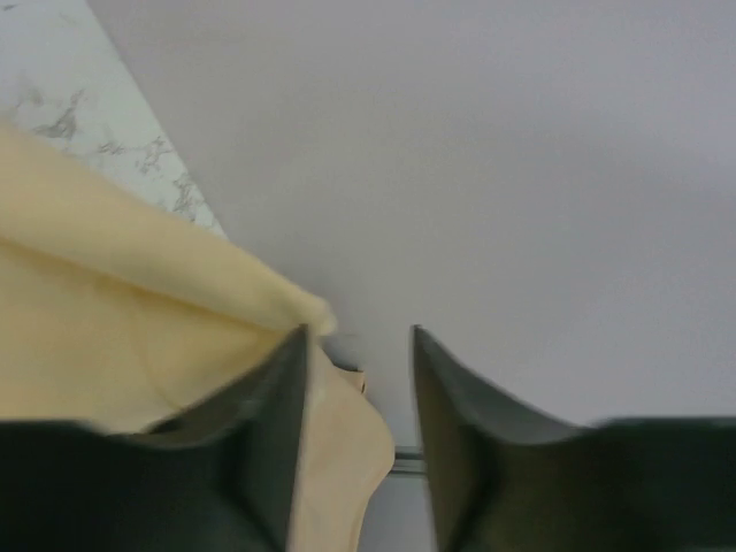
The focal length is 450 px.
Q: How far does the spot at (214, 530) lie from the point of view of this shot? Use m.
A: 0.061 metres, roughly.
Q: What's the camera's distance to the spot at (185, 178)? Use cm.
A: I'd say 40.0 centimetres.
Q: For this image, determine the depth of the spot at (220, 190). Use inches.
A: Roughly 16.0 inches.
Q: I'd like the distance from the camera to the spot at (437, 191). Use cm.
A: 35.0 centimetres.
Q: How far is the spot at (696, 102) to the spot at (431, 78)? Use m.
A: I'd say 0.161 metres.
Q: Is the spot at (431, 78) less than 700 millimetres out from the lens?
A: yes
